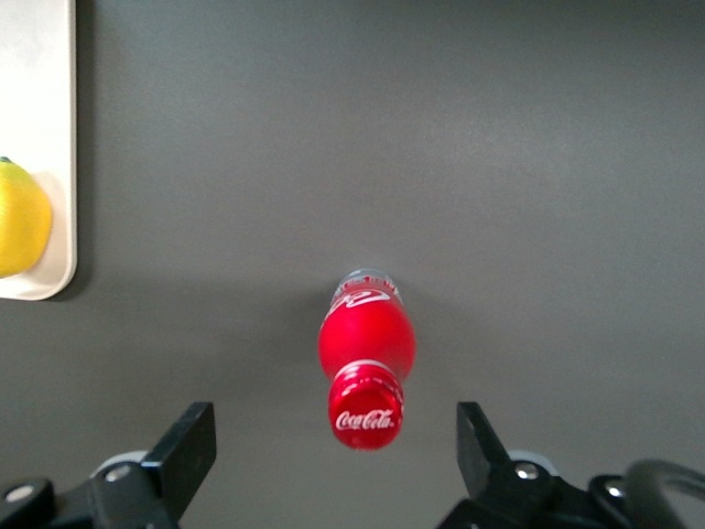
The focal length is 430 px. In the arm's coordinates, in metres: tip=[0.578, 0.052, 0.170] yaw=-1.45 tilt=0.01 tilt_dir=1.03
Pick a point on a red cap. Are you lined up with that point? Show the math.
Red cap: pixel (366, 397)
Spot straight below the gripper: (331, 410)
Gap right in the picture ≈ 0.013 m
Gap up in the picture ≈ 0.009 m
Picture right, in the arm's axes = (cos(yaw), sin(yaw)) = (cos(-1.45), sin(-1.45)) = (0.121, -0.993)
Picture up, in the arm's axes = (-sin(yaw), cos(yaw)) = (0.993, 0.121)
Move = gap right * picture right + gap up * picture up = 0.013 * (0.121, -0.993) + 0.009 * (0.993, 0.121) = (0.011, -0.012) m
Goal = tip + move = (0.578, 0.052) + (0.011, -0.012) = (0.589, 0.040) m
Distance to move = sqrt(0.011^2 + (-0.012)^2) = 0.016 m
Lined up (within 0.02 m)? 0.016 < 0.02, so yes
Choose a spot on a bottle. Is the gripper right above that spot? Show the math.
Bottle: pixel (366, 336)
Spot straight below the gripper: (331, 410)
Gap right in the picture ≈ 0.013 m
Gap up in the picture ≈ 0.018 m
Picture right, in the arm's axes = (cos(yaw), sin(yaw)) = (cos(-1.45), sin(-1.45)) = (0.121, -0.993)
Picture up, in the arm's axes = (-sin(yaw), cos(yaw)) = (0.993, 0.121)
Move = gap right * picture right + gap up * picture up = 0.013 * (0.121, -0.993) + 0.018 * (0.993, 0.121) = (0.019, -0.011) m
Goal = tip + move = (0.578, 0.052) + (0.019, -0.011) = (0.597, 0.041) m
Distance to move = sqrt(0.019^2 + (-0.011)^2) = 0.022 m
Lined up (within 0.02 m)? 0.022 >= 0.02, so no
